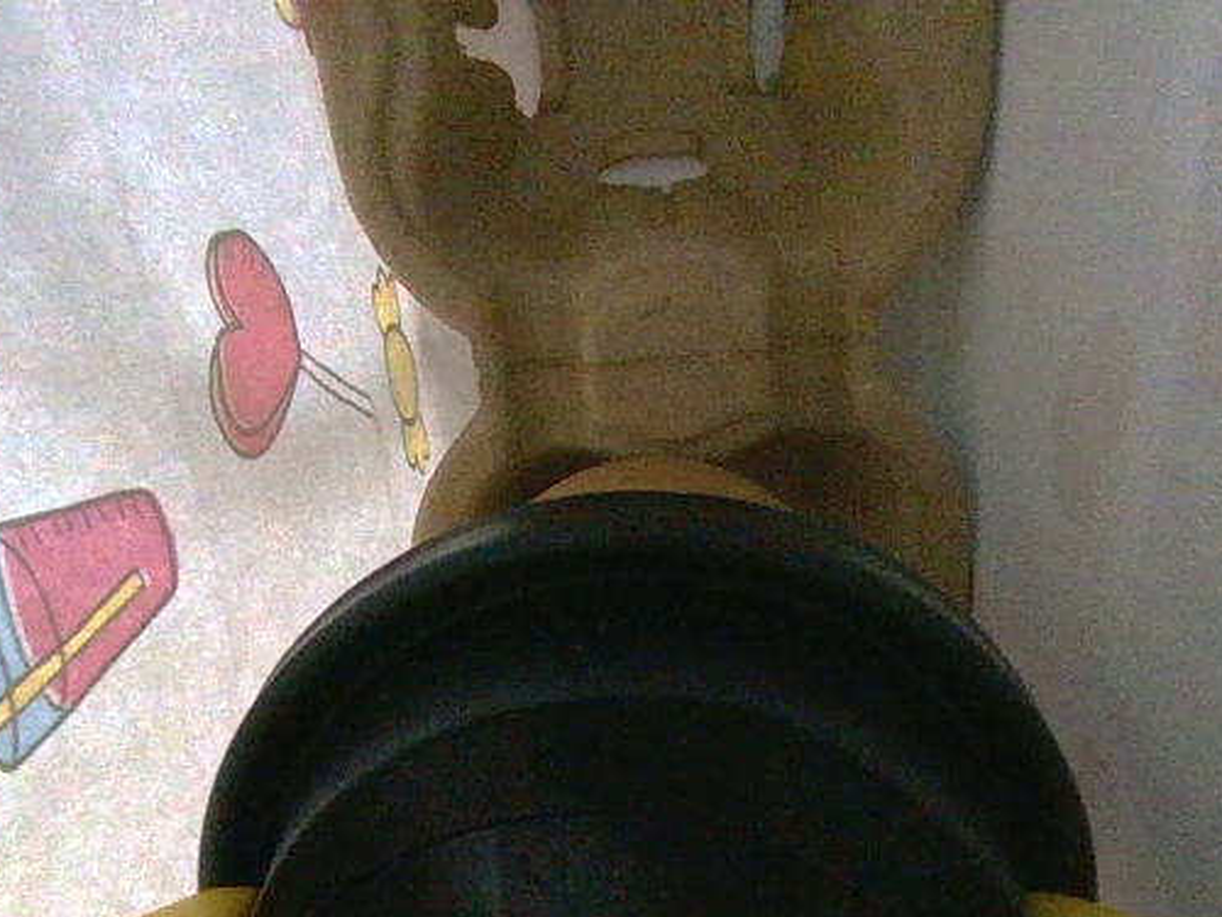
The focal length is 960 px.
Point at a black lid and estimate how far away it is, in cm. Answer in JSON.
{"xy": [641, 813], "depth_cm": 7.4}
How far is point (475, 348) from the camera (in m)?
0.173
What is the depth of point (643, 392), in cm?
16.7
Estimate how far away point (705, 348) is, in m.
0.165
